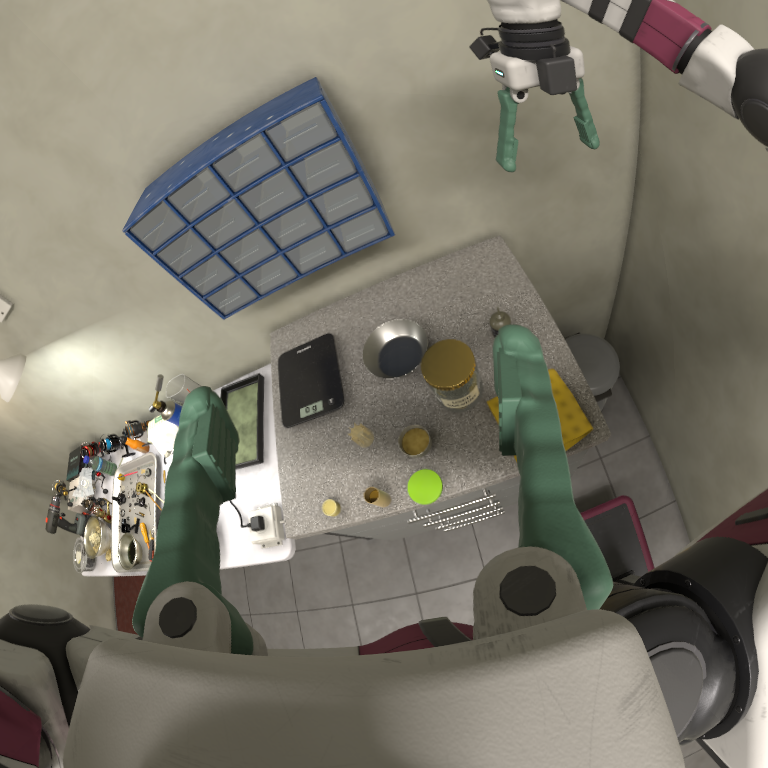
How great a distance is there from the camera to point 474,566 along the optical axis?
133.9 centimetres

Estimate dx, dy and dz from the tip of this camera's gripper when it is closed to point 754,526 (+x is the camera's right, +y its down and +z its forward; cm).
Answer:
(25.0, 9.1, 0.4)

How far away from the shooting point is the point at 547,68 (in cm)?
21.7

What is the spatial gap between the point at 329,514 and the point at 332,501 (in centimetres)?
2.8

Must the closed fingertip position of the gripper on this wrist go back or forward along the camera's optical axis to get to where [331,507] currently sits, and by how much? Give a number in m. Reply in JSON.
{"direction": "forward", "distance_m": 0.586}

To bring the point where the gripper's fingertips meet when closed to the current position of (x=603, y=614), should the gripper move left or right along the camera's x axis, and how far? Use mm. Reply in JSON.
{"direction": "right", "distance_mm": 38}

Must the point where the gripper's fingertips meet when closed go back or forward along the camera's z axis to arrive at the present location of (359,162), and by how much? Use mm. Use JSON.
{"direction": "forward", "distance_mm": 387}

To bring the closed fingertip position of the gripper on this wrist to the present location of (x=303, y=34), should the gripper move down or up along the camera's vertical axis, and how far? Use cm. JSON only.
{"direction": "up", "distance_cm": 57.9}

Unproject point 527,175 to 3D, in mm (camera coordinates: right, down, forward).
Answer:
(340, -494, 736)

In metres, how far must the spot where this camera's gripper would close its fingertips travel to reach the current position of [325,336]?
0.807

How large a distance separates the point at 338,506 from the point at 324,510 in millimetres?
31

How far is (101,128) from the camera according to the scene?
424 millimetres

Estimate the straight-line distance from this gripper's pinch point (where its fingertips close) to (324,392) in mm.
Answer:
724

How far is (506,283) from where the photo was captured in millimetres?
816

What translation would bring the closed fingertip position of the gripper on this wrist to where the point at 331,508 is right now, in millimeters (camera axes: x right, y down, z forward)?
(-97, 252, 585)

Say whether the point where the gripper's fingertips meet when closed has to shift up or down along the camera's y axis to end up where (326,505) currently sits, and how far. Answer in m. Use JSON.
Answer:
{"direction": "down", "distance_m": 0.248}

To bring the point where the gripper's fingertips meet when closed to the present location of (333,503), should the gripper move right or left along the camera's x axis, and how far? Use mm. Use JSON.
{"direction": "left", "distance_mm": 93}

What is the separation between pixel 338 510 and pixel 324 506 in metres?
0.031

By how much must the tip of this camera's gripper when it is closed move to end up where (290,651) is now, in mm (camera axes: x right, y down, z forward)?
(-35, 129, 8)

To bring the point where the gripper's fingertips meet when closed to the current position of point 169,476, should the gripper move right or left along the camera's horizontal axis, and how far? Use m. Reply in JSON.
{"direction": "left", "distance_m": 0.053}
